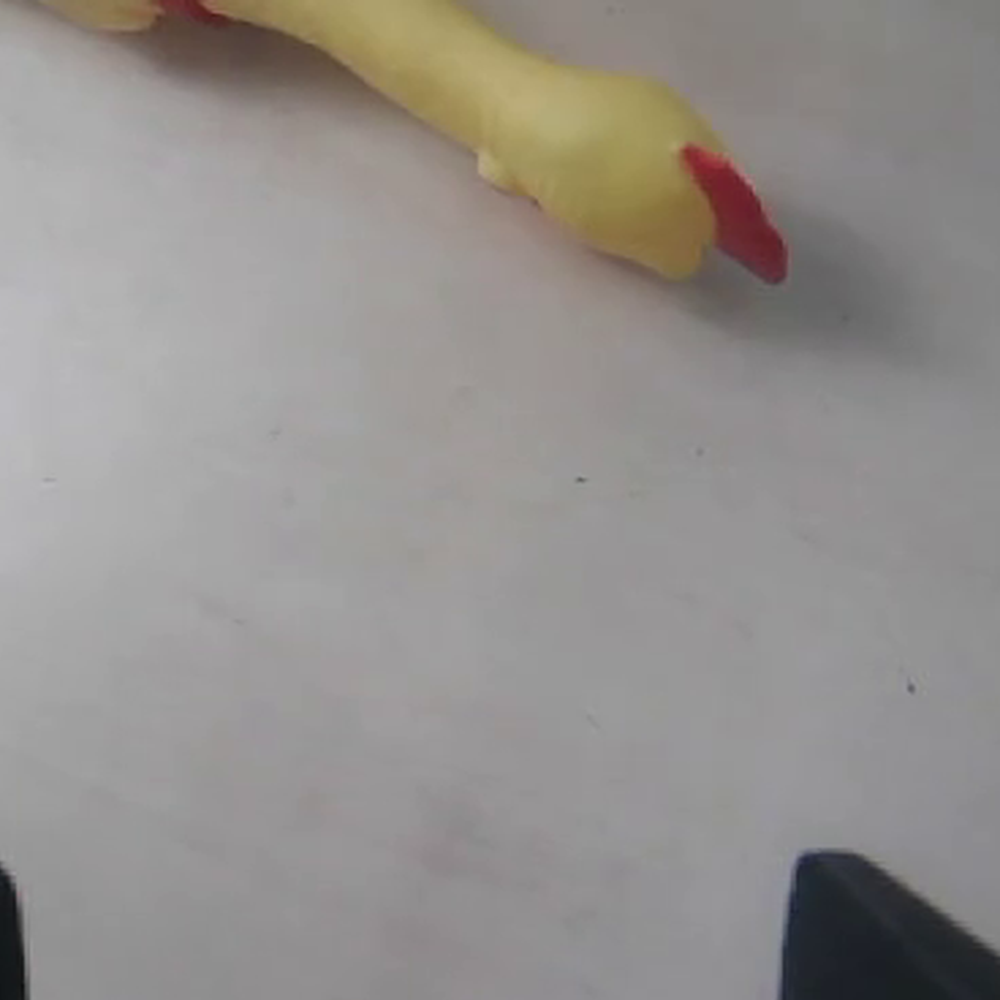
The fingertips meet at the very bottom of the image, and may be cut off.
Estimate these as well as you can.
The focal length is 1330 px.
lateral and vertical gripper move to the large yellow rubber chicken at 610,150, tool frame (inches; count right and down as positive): 1.9, -2.4
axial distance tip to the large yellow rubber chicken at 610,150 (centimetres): 20.5
